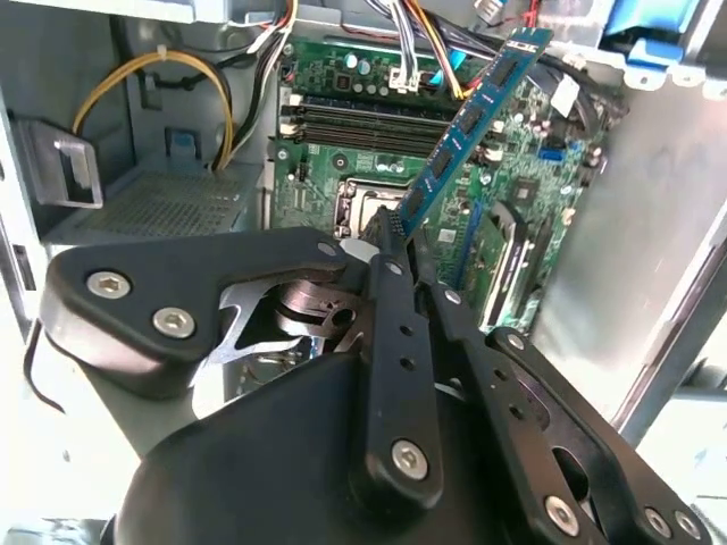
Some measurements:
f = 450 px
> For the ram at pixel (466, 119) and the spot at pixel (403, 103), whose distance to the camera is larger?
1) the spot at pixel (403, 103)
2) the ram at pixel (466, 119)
1) the spot at pixel (403, 103)
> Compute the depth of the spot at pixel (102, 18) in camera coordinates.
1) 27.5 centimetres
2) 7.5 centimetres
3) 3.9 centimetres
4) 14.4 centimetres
1) 27.5 centimetres
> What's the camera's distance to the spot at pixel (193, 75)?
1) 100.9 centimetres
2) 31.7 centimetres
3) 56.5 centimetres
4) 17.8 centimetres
2) 31.7 centimetres
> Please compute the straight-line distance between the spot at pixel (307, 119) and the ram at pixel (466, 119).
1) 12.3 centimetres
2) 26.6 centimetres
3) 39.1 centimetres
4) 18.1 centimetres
4) 18.1 centimetres
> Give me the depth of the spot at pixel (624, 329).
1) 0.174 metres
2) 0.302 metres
2) 0.302 metres
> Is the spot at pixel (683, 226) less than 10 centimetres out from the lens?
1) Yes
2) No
2) No
